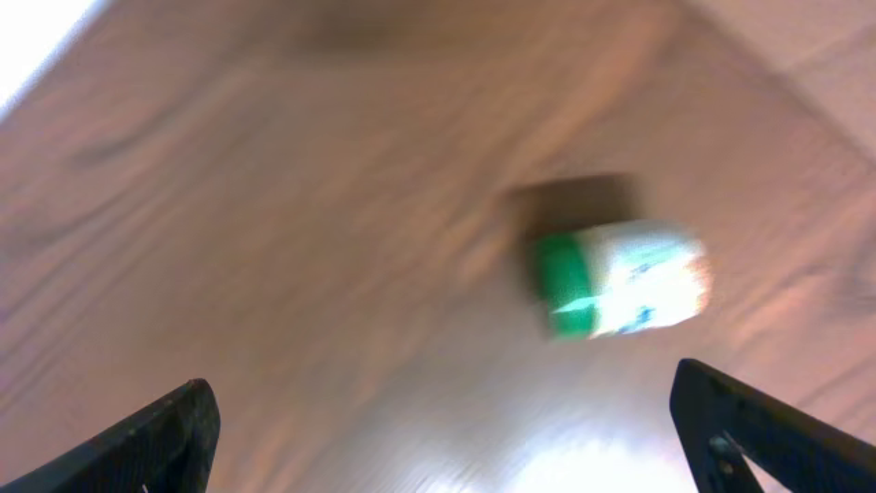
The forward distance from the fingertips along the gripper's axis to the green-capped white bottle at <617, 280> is 0.152 metres.
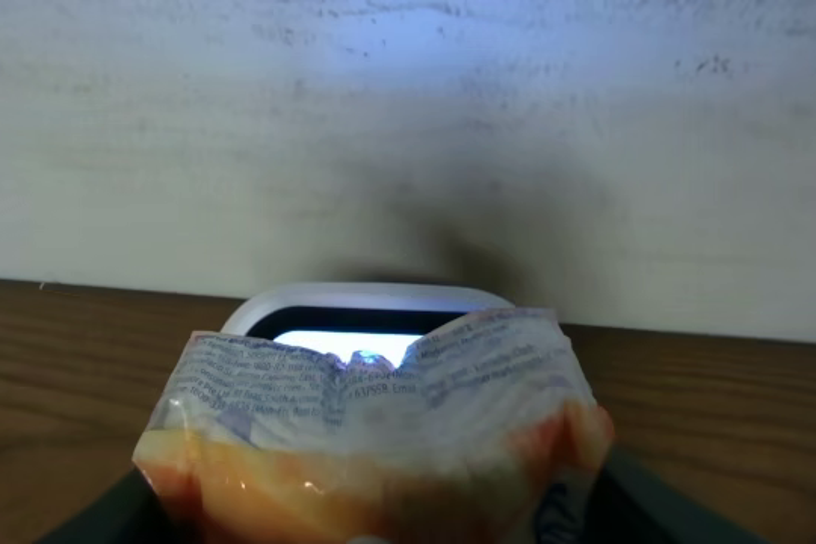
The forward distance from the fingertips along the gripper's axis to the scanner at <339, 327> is 0.042 metres.
